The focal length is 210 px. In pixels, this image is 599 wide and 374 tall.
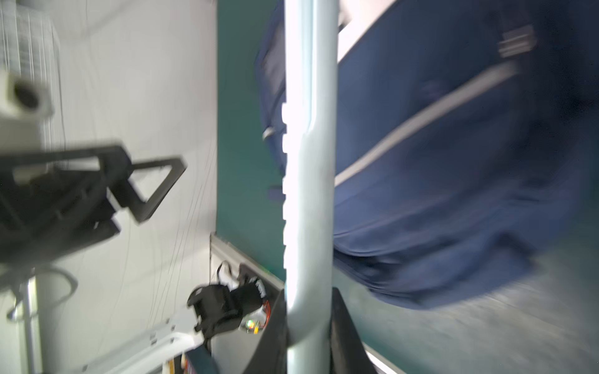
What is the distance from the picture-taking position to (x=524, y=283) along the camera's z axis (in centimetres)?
19.7

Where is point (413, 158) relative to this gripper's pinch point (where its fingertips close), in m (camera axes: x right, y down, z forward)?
(0.091, -0.069, 0.083)

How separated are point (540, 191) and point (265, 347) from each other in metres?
0.198

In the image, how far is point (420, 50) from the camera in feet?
0.566

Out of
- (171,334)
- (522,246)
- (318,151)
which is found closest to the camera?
(318,151)

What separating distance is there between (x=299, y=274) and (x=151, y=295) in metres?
0.844

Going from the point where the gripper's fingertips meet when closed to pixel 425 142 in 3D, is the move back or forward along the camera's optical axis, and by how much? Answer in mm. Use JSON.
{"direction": "forward", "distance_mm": 77}

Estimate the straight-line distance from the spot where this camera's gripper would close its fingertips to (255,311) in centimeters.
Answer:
46.0

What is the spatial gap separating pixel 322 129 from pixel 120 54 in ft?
2.313

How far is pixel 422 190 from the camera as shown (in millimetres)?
177

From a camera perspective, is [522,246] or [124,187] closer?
[522,246]

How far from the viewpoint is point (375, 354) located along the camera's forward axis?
30.8 cm

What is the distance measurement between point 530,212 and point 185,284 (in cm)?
89.3

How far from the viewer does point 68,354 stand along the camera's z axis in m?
0.581

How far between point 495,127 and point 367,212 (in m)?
0.116

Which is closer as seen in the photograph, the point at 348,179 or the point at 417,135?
the point at 417,135

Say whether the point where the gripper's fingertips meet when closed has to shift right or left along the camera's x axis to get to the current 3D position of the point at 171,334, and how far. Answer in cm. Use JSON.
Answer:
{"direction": "left", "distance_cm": 23.9}

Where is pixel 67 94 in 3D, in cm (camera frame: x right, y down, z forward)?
(-54.8, -18.8, 48.0)

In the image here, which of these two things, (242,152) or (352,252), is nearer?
(352,252)

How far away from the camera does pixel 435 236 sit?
0.182 metres

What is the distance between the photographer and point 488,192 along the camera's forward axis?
0.155 m

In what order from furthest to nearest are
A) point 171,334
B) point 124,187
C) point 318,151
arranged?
point 171,334
point 124,187
point 318,151

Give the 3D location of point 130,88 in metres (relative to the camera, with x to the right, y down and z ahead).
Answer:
(-0.458, -0.227, 0.543)

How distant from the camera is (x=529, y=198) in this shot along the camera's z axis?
0.491ft

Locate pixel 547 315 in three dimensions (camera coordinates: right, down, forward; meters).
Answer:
(0.216, 0.113, 0.187)

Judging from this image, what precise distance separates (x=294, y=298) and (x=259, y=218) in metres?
0.457

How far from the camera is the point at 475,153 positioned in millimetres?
153
